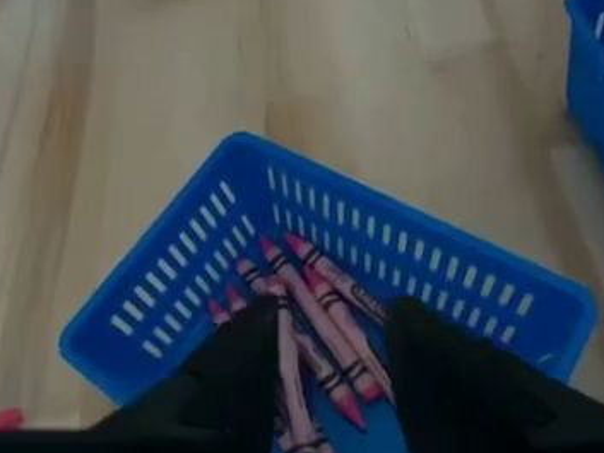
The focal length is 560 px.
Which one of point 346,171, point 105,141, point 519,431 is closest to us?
point 519,431

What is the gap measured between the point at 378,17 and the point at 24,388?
0.281m

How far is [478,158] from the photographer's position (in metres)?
0.278

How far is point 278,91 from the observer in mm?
320

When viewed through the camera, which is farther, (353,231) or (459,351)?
(353,231)

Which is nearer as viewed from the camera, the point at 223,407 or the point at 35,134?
the point at 223,407

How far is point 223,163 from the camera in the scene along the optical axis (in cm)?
23.0

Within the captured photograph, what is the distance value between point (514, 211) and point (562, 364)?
0.347 ft

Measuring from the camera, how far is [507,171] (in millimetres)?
273

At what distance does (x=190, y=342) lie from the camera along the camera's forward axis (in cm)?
24.8

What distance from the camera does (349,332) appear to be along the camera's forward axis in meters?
0.232

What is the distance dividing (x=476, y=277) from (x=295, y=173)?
80 millimetres

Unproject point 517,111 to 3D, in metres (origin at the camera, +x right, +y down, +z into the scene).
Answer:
(0.112, -0.060, 0.289)

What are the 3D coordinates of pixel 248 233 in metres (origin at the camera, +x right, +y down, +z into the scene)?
(-0.025, 0.003, 0.258)

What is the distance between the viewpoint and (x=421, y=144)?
0.287 meters

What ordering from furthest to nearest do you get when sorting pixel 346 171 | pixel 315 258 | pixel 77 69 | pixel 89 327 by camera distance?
pixel 77 69, pixel 346 171, pixel 315 258, pixel 89 327

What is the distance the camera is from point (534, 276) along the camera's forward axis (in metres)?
0.185

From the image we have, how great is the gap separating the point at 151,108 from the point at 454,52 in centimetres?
17.9

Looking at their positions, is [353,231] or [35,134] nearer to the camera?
[353,231]

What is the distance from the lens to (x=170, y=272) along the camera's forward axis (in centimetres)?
22.8

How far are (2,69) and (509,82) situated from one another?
320 mm

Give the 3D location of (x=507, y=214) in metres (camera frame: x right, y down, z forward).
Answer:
(0.096, -0.006, 0.261)

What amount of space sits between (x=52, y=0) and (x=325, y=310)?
1.037ft
